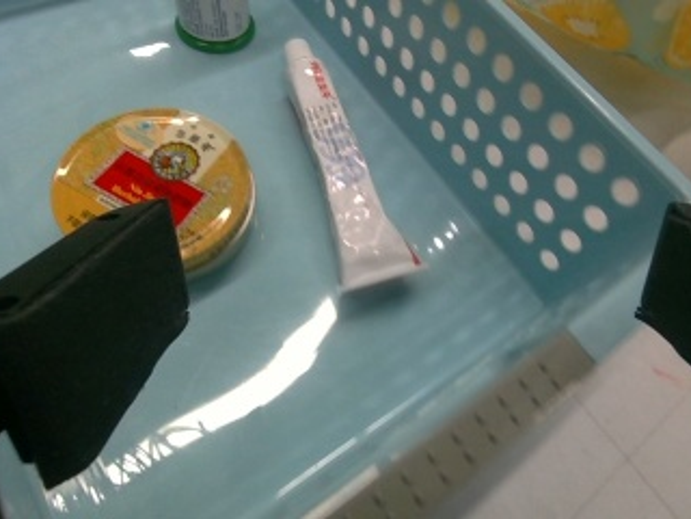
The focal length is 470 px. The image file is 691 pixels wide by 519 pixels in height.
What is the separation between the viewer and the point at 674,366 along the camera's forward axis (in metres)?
0.189

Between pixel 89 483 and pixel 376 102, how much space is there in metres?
0.195

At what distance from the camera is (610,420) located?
17.7 centimetres

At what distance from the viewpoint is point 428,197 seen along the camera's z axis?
0.212m

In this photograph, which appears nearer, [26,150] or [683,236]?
[683,236]

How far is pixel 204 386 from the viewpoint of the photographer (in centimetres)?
17.3

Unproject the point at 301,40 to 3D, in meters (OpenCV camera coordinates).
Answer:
(-0.021, -0.105, 0.227)

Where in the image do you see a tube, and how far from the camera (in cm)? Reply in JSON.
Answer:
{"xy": [346, 195], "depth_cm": 19.0}

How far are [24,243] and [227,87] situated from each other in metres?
0.110

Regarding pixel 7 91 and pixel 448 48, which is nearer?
pixel 448 48

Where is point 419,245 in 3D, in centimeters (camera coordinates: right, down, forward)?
(3.3, -0.6, 20.2)

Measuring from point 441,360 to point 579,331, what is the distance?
8.2cm

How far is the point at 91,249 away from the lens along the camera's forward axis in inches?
2.63

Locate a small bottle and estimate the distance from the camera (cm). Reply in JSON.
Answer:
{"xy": [214, 20], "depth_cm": 22.5}

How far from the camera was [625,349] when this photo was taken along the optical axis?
0.627 ft

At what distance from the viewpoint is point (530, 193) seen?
173mm

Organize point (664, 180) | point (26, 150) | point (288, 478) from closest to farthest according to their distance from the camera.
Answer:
point (664, 180), point (288, 478), point (26, 150)

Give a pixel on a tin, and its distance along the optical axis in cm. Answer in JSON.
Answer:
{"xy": [154, 187], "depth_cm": 17.8}

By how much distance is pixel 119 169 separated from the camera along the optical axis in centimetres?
17.9

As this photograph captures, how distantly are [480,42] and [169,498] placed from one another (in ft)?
0.614
